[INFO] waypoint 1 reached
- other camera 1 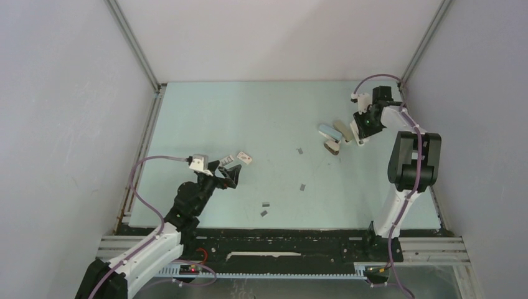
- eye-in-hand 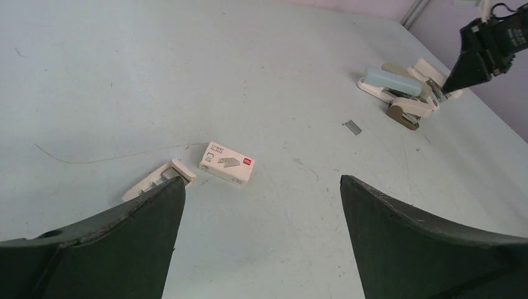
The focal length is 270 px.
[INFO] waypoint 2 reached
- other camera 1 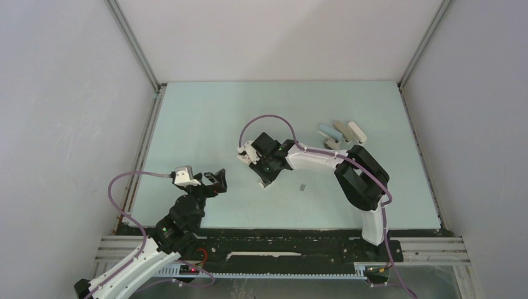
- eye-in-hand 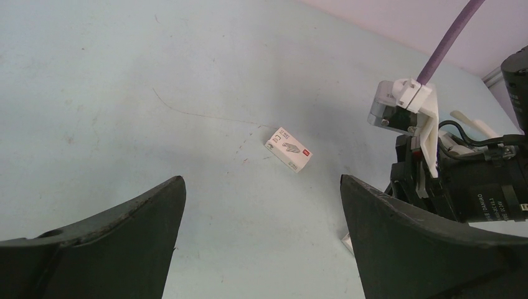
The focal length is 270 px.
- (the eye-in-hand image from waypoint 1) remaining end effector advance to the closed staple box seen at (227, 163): 9.1 cm
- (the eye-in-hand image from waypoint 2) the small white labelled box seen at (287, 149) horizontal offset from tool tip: right 2.9 cm
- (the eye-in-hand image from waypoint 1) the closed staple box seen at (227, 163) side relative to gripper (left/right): left
